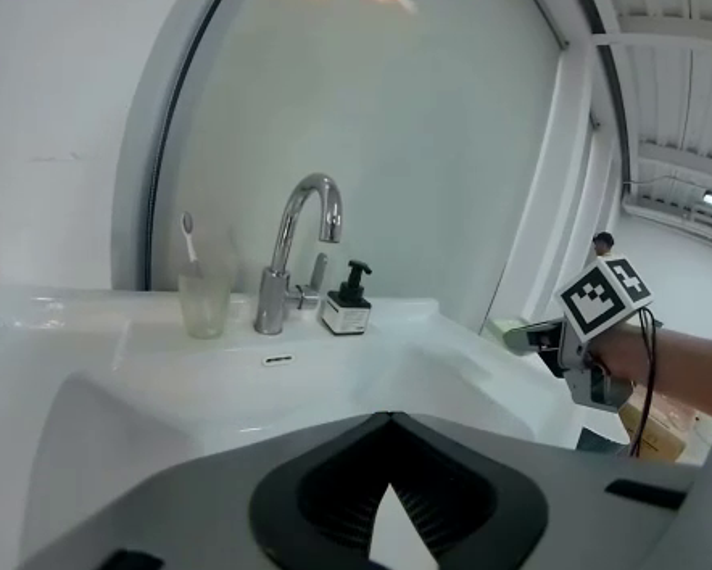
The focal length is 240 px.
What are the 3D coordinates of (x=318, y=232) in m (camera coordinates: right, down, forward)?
(-0.096, -0.132, 0.607)

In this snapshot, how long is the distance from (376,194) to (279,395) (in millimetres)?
547

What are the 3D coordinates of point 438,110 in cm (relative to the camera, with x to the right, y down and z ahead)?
(25.3, -56.7, 65.4)

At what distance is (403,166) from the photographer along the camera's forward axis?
66.7cm

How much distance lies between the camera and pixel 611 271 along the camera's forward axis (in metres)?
0.166

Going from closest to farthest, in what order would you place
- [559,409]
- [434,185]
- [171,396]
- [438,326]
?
[171,396], [559,409], [438,326], [434,185]

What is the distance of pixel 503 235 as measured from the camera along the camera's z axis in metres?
1.132

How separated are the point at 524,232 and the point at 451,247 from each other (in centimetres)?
66.9

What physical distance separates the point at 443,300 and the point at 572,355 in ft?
2.719

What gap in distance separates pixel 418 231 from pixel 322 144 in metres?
0.414

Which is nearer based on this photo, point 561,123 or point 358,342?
point 358,342

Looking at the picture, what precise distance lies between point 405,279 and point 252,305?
21.26 inches

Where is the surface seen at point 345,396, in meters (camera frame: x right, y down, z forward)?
(-0.024, 0.223, 0.460)

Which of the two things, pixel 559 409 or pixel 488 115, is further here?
pixel 488 115

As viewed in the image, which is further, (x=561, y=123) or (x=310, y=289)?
(x=561, y=123)

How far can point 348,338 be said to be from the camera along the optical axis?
1.509 ft

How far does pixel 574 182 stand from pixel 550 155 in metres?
0.243

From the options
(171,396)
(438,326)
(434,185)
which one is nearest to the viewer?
(171,396)

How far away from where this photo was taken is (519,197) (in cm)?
110.6

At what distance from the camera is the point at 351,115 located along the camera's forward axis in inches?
21.15

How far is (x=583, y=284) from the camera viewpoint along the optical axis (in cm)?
18.8

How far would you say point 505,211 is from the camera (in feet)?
3.494

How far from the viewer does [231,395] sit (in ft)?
1.116
